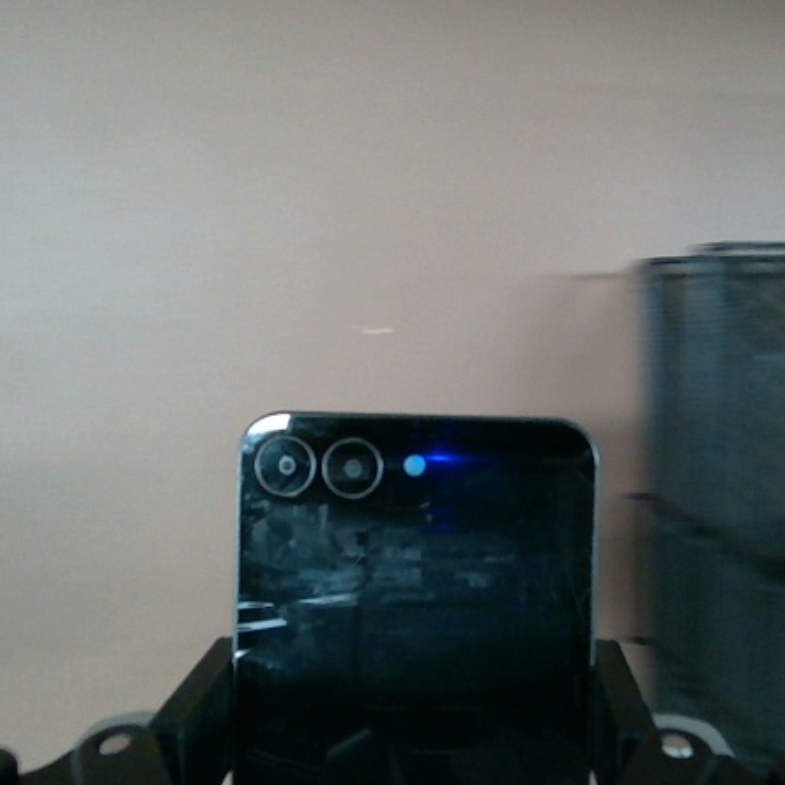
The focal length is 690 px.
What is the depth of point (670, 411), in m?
0.400
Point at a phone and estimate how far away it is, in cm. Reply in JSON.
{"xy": [414, 605], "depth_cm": 13.7}
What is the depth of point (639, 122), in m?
0.380
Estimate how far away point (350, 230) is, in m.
0.355
